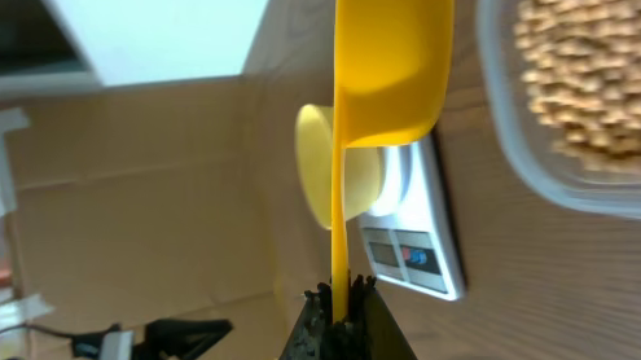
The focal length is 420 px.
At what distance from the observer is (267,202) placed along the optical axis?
1.111 m

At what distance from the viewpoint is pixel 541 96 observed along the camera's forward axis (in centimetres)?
17.2

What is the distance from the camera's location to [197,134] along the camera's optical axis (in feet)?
3.716

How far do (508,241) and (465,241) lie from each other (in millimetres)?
49

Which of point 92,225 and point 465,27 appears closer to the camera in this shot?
point 465,27

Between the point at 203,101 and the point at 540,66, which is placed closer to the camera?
the point at 540,66

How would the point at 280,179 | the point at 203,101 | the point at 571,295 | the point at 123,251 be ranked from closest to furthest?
the point at 571,295, the point at 280,179, the point at 123,251, the point at 203,101

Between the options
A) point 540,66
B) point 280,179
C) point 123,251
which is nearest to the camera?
point 540,66

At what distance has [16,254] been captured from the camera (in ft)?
3.291

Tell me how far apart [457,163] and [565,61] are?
172mm

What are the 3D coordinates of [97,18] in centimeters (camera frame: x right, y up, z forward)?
(-40.6, 29.5, 76.8)

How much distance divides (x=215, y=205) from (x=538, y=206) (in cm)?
96.5

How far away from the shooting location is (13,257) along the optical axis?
1.001 meters

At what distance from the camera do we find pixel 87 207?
104.5 centimetres

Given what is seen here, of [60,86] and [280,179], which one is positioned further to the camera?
[60,86]

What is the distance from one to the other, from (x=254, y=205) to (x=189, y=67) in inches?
15.52

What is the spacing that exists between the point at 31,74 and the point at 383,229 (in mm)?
971

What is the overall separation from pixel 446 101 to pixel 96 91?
101.5 cm

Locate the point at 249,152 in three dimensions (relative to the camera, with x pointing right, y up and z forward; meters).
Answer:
(-0.195, 0.078, 1.168)

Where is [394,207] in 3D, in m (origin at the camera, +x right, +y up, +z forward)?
(0.068, -0.025, 0.383)

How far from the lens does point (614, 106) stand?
0.154 m

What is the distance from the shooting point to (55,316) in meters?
1.013

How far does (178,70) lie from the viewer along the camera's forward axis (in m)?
1.059
